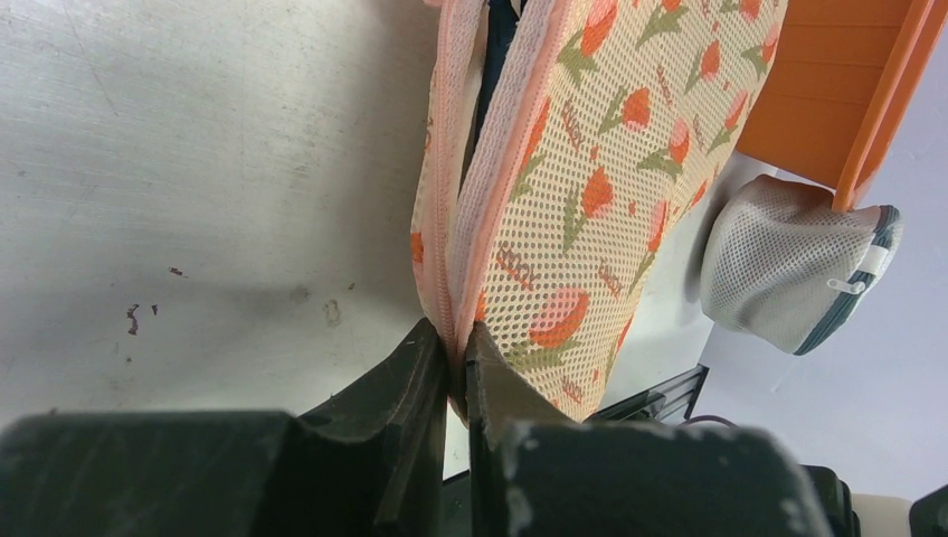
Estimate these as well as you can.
1. To set a sponge in the same half of the image as the part of the orange bin at (858, 44), should the robot put it in the left or right half?
Right.
2. To reach the bag at (798, 257) from the image centre, should the gripper move towards or away from the image's left edge?
Away from.
3. Which side should I shove the orange bin at (858, 44) from, right or left, so it slides out of the frame across the closer side edge?
Left.
4. Which direction of camera yaw, right or left, would take the bag at (798, 257) farther from the middle of the image?
Left.
